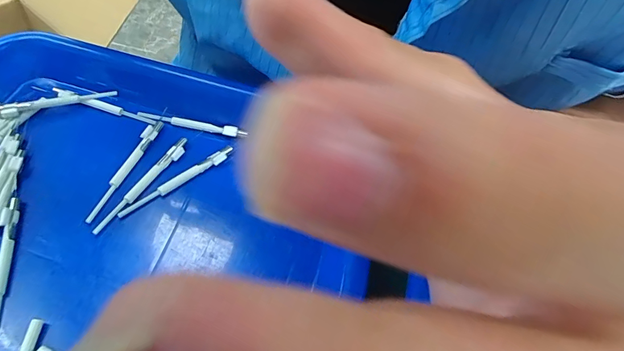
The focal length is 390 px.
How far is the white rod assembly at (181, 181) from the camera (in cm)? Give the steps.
Endpoints: (117, 216), (233, 150)
Real span ≈ 7.3 cm
Apparent span = √((233 - 117)² + (216 - 150)²) = 133 px
Distance from the camera = focal length × real span / apparent span = 390 × 7.3 / 133 = 21.4 cm
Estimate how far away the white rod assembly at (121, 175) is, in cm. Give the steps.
Endpoints: (159, 121), (85, 222)
Real span ≈ 6.9 cm
Apparent span = √((159 - 85)² + (222 - 121)²) = 125 px
Distance from the camera = focal length × real span / apparent span = 390 × 6.9 / 125 = 21.5 cm
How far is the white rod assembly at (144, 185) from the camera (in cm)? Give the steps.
Endpoints: (93, 234), (187, 139)
Real span ≈ 7.2 cm
Apparent span = √((187 - 93)² + (234 - 139)²) = 134 px
Distance from the camera = focal length × real span / apparent span = 390 × 7.2 / 134 = 21.0 cm
